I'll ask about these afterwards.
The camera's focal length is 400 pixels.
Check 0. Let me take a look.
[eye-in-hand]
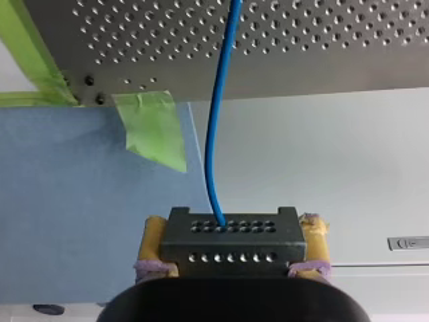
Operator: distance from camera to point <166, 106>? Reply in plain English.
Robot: Point <166, 106> lies at roughly 49.6 centimetres from the camera.
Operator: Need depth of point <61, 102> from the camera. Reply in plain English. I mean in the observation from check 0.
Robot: The depth at point <61, 102> is 50.5 centimetres.
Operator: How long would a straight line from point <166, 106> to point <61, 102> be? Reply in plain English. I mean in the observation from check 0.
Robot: A string stretched from point <166, 106> to point <61, 102> would measure 13.0 centimetres.
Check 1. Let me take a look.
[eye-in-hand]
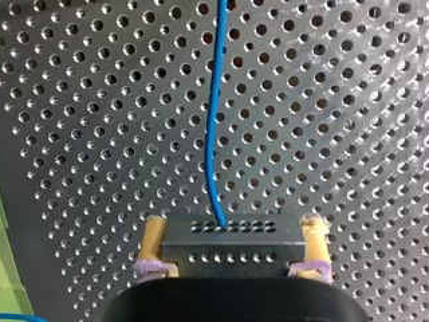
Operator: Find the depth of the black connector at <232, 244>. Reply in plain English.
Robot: In this image, the depth of the black connector at <232, 244> is roughly 11.1 centimetres.
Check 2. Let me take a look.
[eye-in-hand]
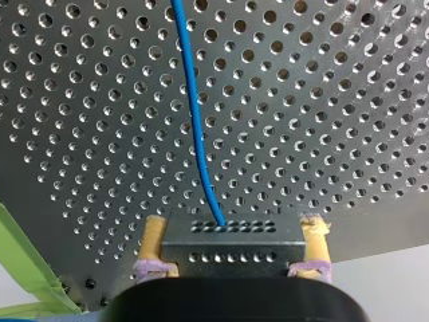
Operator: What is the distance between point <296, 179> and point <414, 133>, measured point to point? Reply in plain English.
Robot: From point <296, 179> to point <414, 133> it is 9.6 centimetres.
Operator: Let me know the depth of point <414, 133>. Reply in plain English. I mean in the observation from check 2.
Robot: Along the camera's viewing axis, point <414, 133> is 30.6 centimetres out.
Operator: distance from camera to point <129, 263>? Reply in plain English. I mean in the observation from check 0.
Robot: Relative to the camera, point <129, 263> sits at a depth of 76.2 centimetres.
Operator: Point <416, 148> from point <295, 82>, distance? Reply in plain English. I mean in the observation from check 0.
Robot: distance from point <416, 148> to point <295, 82> is roughly 27.8 centimetres
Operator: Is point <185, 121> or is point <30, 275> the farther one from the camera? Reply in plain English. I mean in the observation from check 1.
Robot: Of point <185, 121> and point <30, 275>, the more distant from the viewpoint is point <30, 275>.
